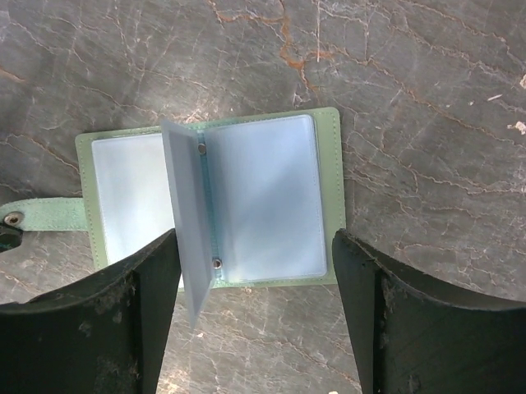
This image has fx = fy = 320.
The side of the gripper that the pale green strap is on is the left.
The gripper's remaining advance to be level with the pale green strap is 0.044 m.
